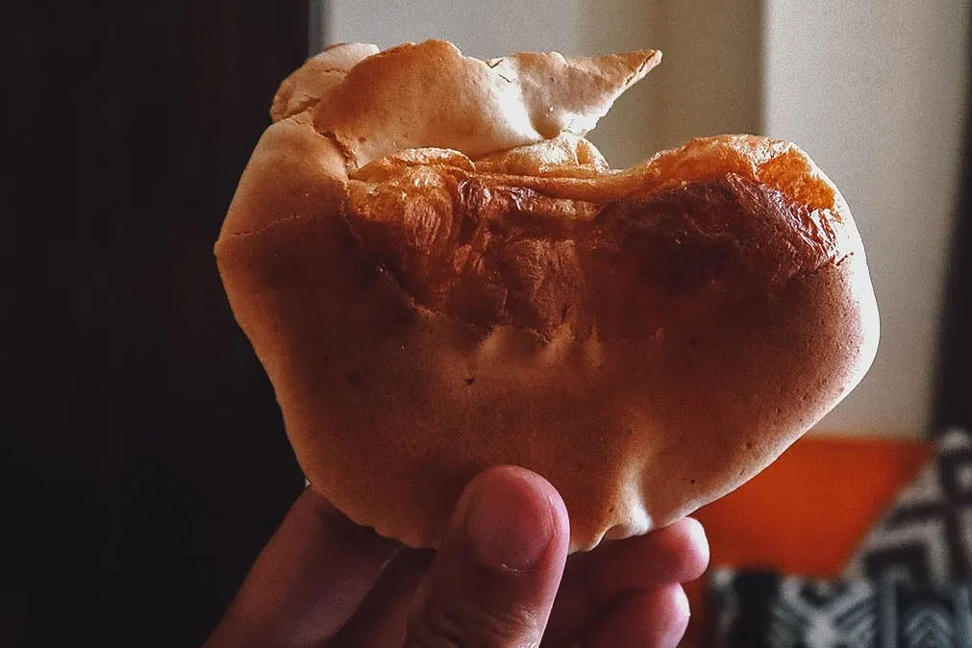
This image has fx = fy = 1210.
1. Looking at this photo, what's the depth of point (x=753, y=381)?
21.7 cm
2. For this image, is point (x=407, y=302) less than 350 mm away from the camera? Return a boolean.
true
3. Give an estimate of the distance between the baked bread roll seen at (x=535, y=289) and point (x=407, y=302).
2.3 cm
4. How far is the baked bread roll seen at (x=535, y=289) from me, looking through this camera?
21.5 cm
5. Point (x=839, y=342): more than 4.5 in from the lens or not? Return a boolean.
true
